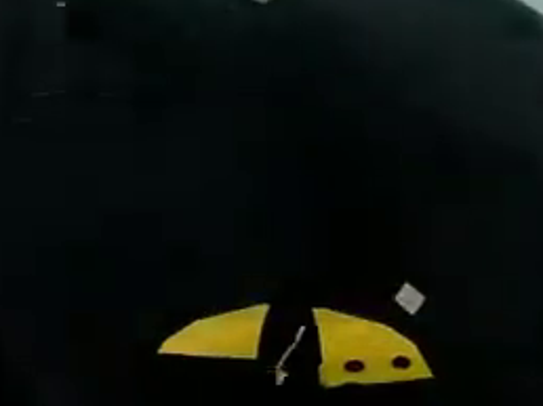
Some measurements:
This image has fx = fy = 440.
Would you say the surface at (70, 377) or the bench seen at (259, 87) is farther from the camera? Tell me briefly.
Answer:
Looks like the bench seen at (259, 87).
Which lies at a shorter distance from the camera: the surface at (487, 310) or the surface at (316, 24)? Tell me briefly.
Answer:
the surface at (487, 310)
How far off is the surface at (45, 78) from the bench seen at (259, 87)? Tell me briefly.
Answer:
4.9 inches
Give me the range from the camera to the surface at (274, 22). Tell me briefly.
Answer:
Depth: 12.1 inches.
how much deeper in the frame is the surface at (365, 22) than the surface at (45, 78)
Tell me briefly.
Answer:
by 5.1 inches
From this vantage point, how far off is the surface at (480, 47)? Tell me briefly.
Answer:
Approximately 14.9 inches.
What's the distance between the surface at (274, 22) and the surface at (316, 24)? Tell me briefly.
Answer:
Best guess: 1.4 inches.
